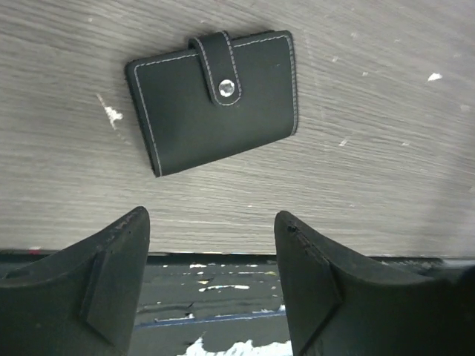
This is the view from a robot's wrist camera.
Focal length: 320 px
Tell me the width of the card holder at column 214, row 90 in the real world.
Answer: The width across the card holder at column 214, row 90 works out to 0.104 m.
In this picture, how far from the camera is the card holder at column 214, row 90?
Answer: Judging by eye, the card holder at column 214, row 90 is 0.186 m from the camera.
